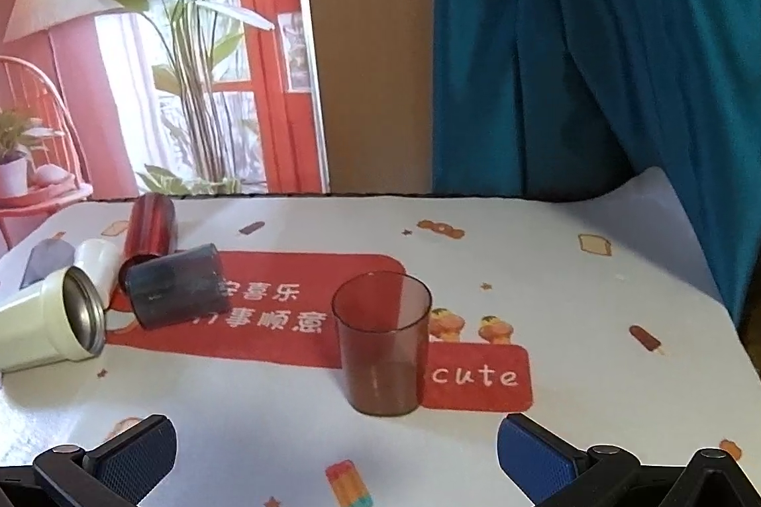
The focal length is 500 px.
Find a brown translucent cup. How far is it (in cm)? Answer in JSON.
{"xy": [384, 346], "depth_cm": 32.0}
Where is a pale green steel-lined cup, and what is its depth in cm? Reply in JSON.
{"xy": [33, 323], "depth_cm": 39.4}
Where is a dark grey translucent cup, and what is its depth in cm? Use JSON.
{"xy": [179, 286], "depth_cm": 45.1}
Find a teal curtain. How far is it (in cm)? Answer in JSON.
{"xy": [593, 5], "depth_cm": 37.6}
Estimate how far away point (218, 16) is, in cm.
73.2
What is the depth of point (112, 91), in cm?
81.0
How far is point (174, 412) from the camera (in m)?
0.389
